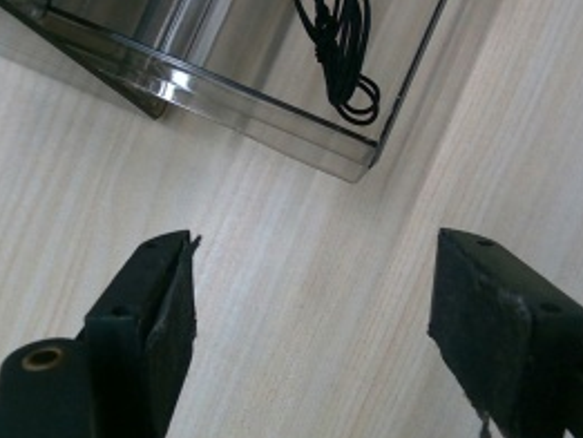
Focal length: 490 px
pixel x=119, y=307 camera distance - 70 mm
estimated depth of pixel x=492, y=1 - 178 mm
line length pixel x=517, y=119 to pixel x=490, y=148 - 14 mm
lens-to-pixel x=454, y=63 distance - 177 mm
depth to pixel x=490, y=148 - 172 mm
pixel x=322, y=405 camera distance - 169 mm
